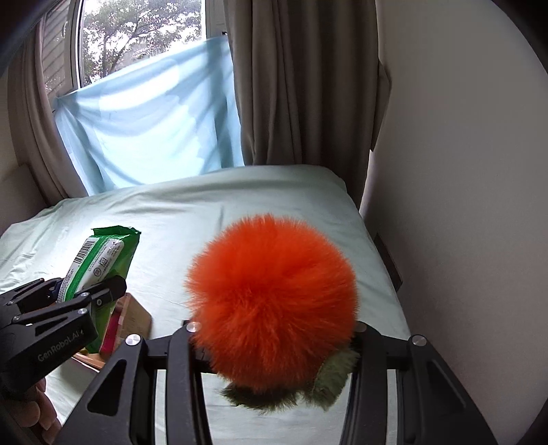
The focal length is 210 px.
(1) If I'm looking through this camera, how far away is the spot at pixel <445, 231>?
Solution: The camera is 38.1 cm from the spot at pixel <445, 231>.
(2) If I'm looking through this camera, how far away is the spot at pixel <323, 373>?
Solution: The camera is 6.0 cm from the spot at pixel <323, 373>.
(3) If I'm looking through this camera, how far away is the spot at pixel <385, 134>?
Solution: The camera is 60.8 cm from the spot at pixel <385, 134>.
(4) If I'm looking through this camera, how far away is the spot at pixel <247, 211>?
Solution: The camera is 62.3 cm from the spot at pixel <247, 211>.
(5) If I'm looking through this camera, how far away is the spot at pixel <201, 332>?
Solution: The camera is 6.9 cm from the spot at pixel <201, 332>.
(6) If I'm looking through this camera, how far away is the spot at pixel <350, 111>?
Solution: The camera is 66.4 cm from the spot at pixel <350, 111>.
